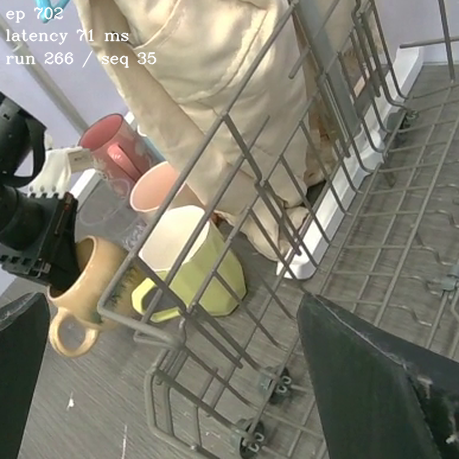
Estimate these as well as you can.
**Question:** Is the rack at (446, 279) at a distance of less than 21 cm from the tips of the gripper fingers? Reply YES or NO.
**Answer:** NO

